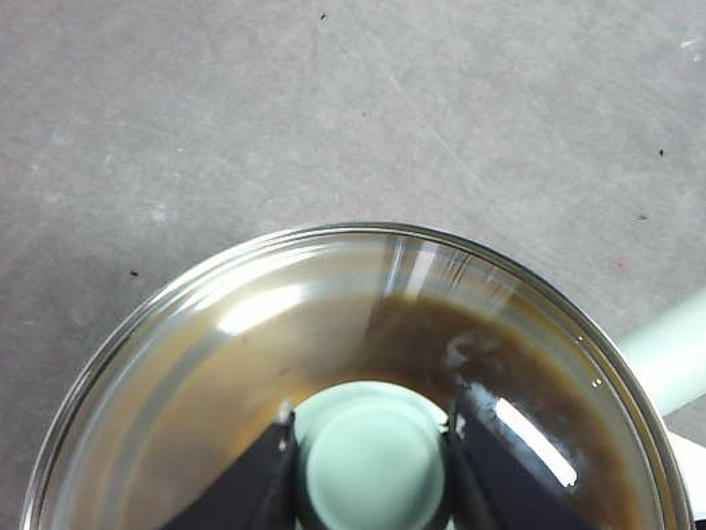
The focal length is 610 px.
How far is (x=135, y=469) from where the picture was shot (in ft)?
0.52

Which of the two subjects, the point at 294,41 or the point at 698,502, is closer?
the point at 698,502

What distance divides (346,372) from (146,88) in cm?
29.9

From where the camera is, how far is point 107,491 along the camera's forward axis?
0.503ft

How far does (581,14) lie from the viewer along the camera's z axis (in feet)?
1.45

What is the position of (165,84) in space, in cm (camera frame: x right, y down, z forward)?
(-12.1, -11.6, 40.4)

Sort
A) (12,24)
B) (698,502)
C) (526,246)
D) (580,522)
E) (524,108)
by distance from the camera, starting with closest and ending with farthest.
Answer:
(580,522)
(698,502)
(526,246)
(524,108)
(12,24)

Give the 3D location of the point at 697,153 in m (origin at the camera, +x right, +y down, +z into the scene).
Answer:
(0.218, -0.071, 0.385)

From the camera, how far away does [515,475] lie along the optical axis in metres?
0.09

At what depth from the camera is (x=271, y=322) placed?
172 millimetres

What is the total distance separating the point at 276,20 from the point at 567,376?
353 millimetres

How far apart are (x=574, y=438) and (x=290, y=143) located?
274mm

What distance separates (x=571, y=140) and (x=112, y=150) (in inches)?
11.20

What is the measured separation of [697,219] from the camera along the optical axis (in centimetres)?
36.2

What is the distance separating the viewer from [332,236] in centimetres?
17.6

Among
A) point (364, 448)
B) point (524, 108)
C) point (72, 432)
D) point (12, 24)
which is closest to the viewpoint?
point (364, 448)

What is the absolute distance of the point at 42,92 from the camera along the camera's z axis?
0.40m

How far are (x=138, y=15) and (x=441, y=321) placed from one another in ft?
1.19

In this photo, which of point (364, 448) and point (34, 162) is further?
point (34, 162)

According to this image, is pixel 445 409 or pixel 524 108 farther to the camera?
pixel 524 108

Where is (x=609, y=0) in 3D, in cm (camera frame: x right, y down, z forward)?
(18.7, -19.2, 44.7)

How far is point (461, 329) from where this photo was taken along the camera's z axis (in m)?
0.17
